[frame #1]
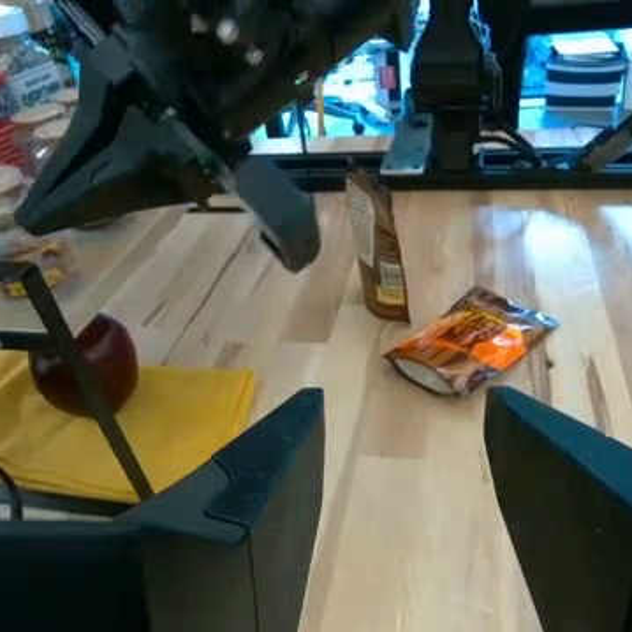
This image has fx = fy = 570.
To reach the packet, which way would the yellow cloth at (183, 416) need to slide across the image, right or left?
right
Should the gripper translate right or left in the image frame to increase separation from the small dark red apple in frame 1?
right
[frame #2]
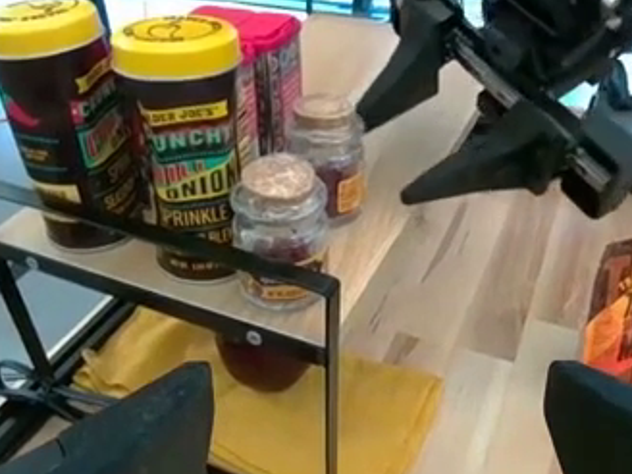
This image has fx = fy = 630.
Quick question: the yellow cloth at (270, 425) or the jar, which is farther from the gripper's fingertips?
the yellow cloth
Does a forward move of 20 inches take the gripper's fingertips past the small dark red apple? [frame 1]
yes
